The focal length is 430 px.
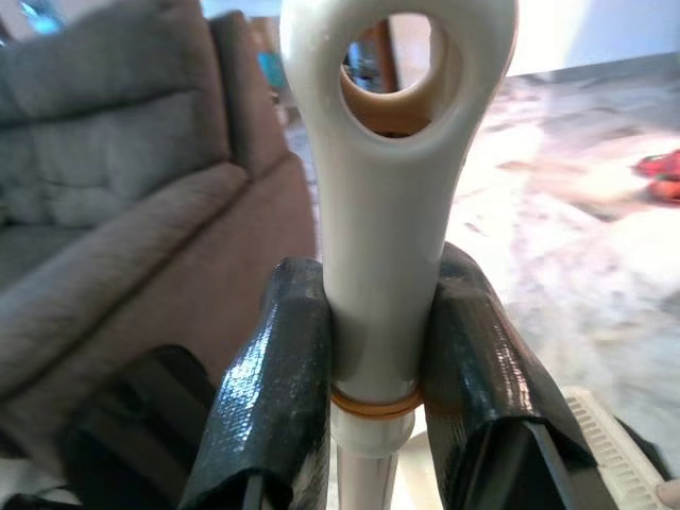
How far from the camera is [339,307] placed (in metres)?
0.08

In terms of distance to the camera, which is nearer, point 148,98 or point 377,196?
point 377,196

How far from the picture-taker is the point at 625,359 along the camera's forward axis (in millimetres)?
913

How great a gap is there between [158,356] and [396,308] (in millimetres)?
859

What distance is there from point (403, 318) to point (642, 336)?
109.8 centimetres

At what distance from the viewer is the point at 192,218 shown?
88.6 centimetres

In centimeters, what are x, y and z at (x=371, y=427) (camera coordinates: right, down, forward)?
(0.6, 3.8, 9.5)

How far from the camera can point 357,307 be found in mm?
75

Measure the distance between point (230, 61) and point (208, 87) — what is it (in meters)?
0.10

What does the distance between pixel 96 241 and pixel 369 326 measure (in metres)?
0.89

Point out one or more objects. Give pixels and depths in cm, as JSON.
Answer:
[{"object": "broom handle", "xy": [387, 213], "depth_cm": 6.4}]

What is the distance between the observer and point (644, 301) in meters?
1.03

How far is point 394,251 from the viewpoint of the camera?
68 mm

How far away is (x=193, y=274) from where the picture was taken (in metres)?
0.89

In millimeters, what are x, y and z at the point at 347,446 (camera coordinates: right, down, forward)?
(1, 46, 102)

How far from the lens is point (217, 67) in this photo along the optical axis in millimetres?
969

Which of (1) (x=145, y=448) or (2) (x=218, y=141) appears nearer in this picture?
(1) (x=145, y=448)

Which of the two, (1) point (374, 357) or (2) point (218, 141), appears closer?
(1) point (374, 357)
